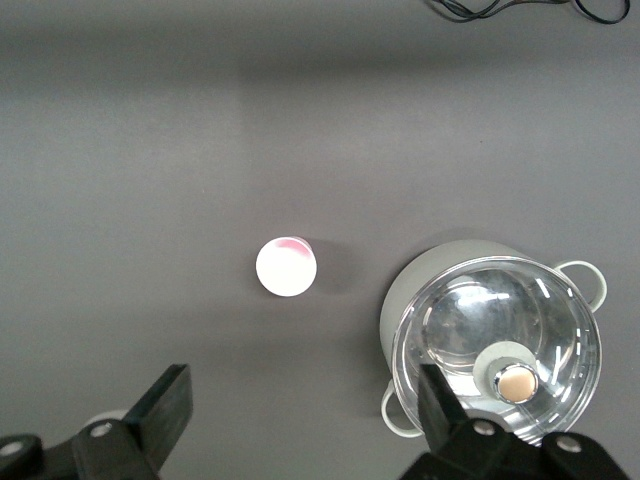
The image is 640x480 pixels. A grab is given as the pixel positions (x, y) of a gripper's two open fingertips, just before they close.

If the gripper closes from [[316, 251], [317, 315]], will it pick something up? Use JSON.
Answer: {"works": false, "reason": "slips"}

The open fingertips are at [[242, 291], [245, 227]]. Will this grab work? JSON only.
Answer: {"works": false, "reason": "misses"}

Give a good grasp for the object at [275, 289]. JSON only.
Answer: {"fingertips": [[261, 243], [316, 281]]}

